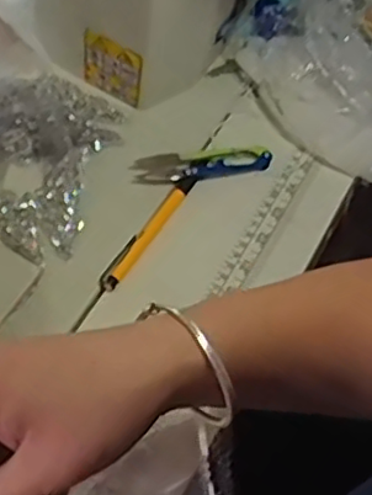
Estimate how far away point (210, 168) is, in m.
0.558
